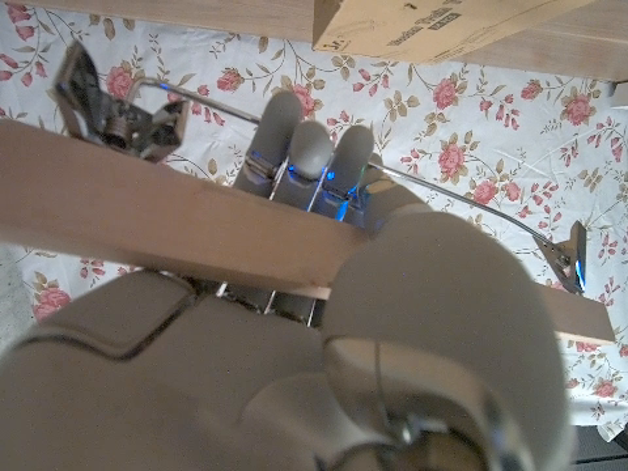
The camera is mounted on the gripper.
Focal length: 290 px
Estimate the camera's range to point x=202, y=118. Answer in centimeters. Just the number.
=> 51.6
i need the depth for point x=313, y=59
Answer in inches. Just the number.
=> 20.7
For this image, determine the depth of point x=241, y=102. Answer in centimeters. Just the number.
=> 52.2
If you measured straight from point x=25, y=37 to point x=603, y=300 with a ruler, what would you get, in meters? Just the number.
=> 1.308
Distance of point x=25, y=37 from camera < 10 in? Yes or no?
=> no
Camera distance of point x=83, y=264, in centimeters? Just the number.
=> 54.2
